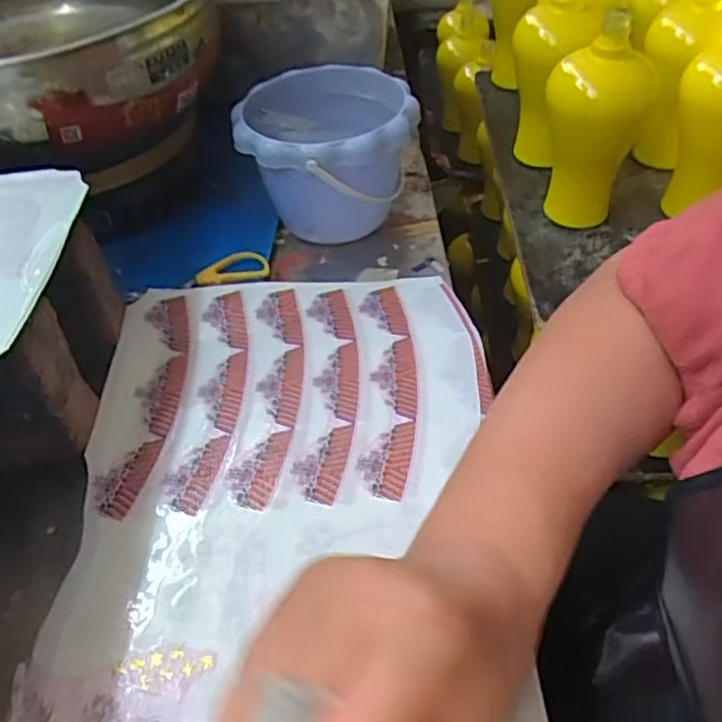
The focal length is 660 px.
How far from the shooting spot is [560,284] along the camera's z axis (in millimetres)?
673

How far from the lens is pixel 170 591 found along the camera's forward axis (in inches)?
15.11

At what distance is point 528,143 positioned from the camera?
83.2 cm

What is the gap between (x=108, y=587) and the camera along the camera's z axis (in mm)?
392

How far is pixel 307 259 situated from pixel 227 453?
0.22 meters

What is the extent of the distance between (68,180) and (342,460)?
26.9 cm

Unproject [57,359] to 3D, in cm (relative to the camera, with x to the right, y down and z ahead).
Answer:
(-19.1, -0.1, 41.4)

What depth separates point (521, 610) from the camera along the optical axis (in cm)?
25.1

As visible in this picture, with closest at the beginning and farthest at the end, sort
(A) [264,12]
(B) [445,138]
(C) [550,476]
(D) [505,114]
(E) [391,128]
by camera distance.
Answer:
(C) [550,476], (E) [391,128], (A) [264,12], (D) [505,114], (B) [445,138]

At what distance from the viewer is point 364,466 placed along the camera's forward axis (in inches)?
17.21

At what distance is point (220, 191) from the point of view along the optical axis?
2.292 feet

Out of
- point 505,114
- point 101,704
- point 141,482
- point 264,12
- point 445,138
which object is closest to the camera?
point 101,704

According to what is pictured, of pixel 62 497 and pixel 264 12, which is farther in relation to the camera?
pixel 264 12

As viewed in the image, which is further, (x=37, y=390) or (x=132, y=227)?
(x=132, y=227)

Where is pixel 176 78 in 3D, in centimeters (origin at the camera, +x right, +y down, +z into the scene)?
(-14.6, -22.4, 52.2)

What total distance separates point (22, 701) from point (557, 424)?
0.32m

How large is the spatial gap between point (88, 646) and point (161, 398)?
182 mm

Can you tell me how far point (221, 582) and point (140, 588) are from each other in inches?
1.91

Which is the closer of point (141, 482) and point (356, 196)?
point (141, 482)

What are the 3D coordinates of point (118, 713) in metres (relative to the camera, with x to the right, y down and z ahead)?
(-0.126, 0.182, 0.340)

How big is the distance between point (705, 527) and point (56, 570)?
1.184ft

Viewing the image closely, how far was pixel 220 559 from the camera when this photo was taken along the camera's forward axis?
396 millimetres

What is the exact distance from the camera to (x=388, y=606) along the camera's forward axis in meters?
0.20
